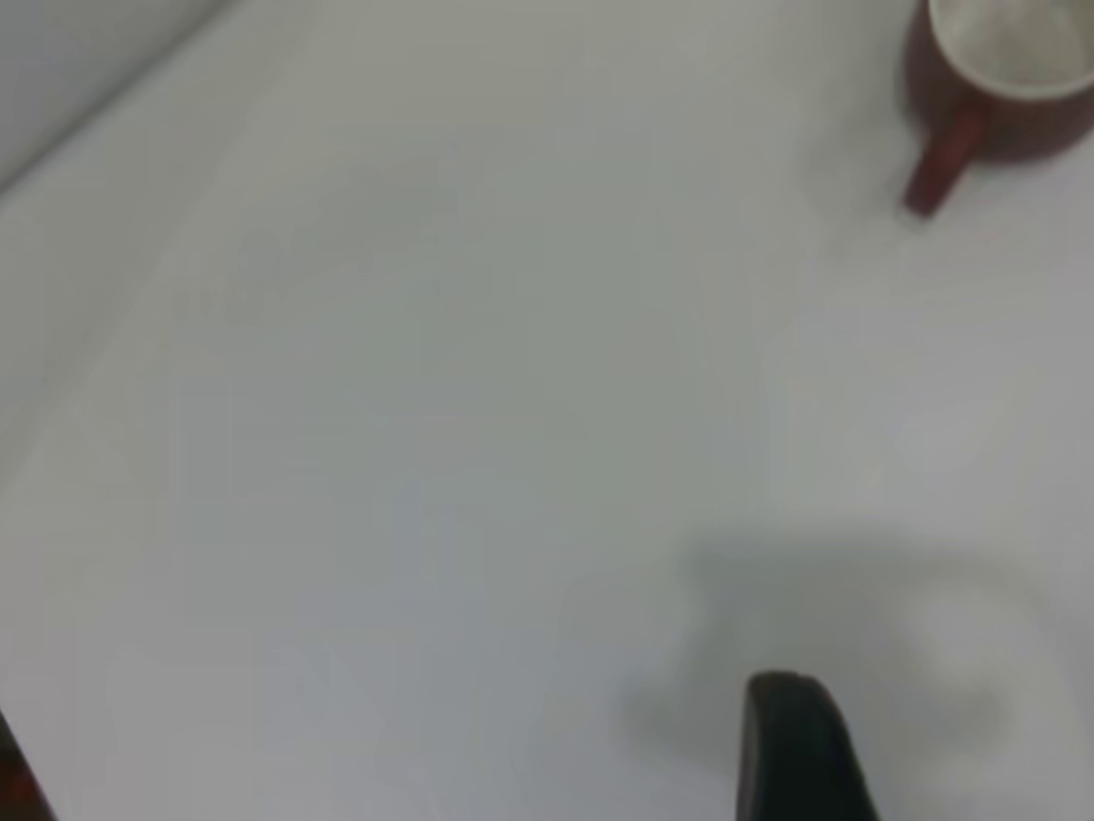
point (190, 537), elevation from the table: 0.0 cm
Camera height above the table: 59.3 cm
